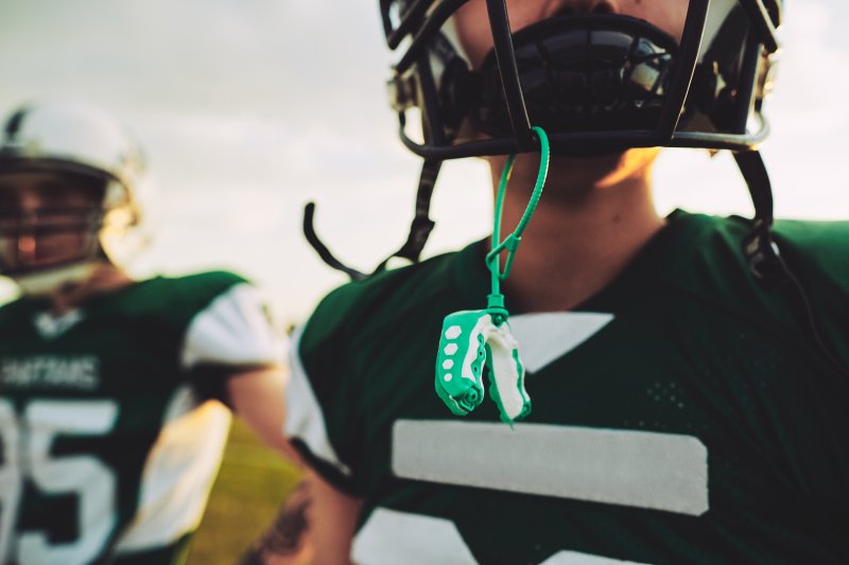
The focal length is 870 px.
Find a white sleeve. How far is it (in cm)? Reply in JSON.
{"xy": [232, 332], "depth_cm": 152.9}
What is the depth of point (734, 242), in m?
0.853
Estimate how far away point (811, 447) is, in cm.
74.4
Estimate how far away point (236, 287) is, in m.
1.607
